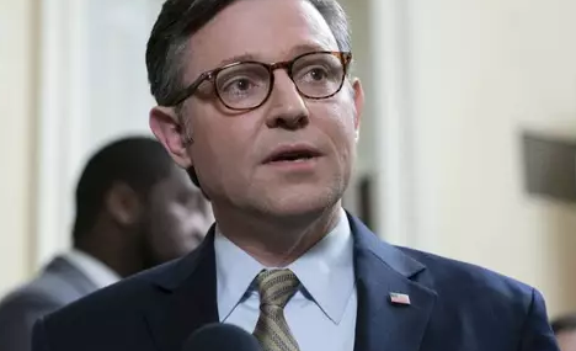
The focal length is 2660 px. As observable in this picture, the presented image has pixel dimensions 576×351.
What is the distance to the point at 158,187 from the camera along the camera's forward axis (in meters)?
5.63

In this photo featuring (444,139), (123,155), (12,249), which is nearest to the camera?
(123,155)

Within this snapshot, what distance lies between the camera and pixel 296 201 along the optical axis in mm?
2914

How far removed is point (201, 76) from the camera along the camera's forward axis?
10.0 ft

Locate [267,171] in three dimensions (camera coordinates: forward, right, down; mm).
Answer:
(2936, -22, -4)

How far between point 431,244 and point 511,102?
0.96 m

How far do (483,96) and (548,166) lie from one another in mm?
393

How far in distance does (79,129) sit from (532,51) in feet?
9.45

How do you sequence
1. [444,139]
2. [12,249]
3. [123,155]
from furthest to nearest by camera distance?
1. [444,139]
2. [12,249]
3. [123,155]

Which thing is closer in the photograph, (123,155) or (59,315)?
(59,315)

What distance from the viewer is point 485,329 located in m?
2.94

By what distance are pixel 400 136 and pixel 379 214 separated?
1.10 ft

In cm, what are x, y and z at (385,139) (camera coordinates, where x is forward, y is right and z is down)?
(949, 35, -13)

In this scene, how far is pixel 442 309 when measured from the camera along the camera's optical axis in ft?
9.78

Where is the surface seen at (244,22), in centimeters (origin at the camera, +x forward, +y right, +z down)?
(304, -5, -17)

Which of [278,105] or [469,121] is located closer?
[278,105]

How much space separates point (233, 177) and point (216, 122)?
3.1 inches

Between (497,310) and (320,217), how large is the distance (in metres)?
0.23

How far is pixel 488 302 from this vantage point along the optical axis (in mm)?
2990

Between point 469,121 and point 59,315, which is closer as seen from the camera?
point 59,315

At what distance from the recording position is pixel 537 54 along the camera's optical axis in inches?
413

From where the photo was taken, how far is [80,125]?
8141mm

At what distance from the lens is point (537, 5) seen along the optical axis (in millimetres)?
10625
